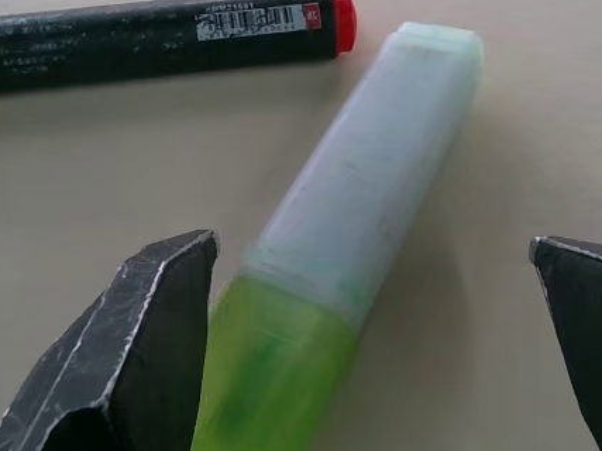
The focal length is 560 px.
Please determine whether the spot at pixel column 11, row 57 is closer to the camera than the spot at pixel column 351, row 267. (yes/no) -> no
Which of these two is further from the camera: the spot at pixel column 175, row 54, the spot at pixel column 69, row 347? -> the spot at pixel column 175, row 54
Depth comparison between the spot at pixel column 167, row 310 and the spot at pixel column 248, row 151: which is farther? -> the spot at pixel column 248, row 151
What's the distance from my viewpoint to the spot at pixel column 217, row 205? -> ~12.9 cm
